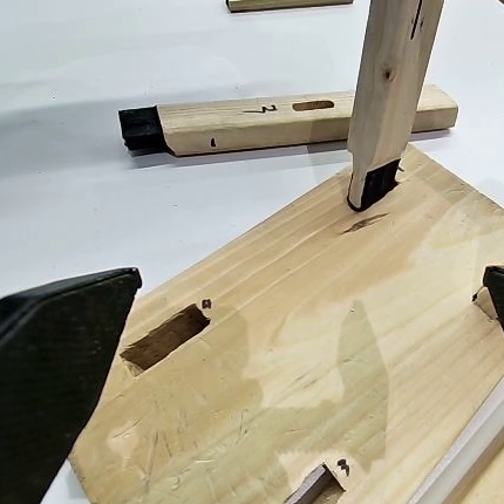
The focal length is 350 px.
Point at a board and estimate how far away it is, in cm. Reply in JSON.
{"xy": [345, 348], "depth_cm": 16.4}
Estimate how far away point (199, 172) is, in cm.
25.7
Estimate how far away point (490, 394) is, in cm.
15.7
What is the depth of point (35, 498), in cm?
6.3
